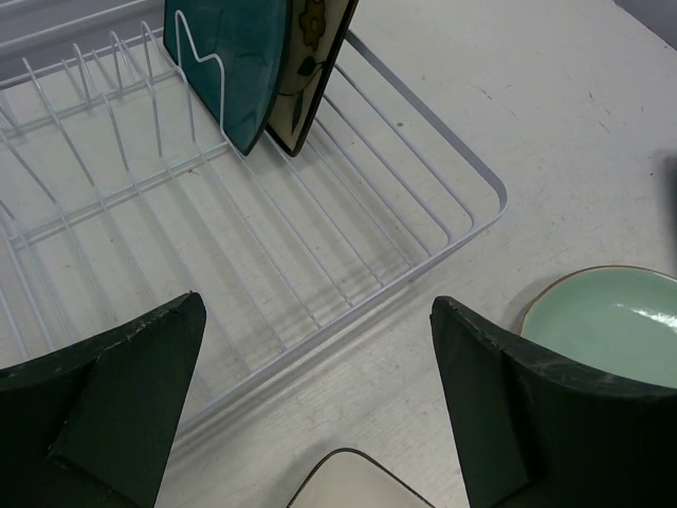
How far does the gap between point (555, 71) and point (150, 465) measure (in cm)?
55.0

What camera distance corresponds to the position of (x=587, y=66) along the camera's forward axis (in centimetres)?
48.5

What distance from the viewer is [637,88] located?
47.8cm

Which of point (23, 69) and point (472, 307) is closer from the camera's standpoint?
point (472, 307)

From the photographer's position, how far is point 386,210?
37.4 cm

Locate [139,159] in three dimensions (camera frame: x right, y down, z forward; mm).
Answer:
(-171, -88, 368)

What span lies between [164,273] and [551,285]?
1.062 ft

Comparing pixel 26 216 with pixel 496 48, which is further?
pixel 496 48

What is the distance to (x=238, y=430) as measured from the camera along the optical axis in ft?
0.95

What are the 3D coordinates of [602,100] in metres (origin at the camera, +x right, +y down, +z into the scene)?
(0.307, -0.178, 0.463)

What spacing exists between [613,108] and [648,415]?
533 millimetres

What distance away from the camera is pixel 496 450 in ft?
0.30

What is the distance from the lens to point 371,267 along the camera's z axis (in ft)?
1.15

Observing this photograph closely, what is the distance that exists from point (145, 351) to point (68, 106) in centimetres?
37.8

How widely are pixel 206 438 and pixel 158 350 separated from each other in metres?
0.20

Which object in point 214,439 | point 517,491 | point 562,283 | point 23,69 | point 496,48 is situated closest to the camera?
point 517,491

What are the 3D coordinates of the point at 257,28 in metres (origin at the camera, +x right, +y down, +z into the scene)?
(-0.050, -0.157, 0.282)

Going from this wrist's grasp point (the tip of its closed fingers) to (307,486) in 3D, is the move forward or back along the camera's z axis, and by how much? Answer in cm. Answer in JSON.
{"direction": "forward", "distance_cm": 10.4}

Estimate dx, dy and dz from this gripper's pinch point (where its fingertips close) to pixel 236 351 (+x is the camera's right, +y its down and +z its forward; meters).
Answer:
(-0.065, 0.053, 0.161)

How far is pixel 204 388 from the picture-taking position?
0.30 meters

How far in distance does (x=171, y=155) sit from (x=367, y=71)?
0.22 meters

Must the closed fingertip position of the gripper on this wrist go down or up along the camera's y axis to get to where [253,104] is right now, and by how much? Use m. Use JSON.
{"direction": "up", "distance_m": 0.135}

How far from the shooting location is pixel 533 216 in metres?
0.39

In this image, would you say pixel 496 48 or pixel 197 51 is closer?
pixel 197 51

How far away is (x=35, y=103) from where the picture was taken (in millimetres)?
381

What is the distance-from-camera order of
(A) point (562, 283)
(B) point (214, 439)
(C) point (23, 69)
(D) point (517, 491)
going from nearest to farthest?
(D) point (517, 491) → (B) point (214, 439) → (A) point (562, 283) → (C) point (23, 69)

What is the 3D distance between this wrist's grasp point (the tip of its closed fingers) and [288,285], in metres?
0.18
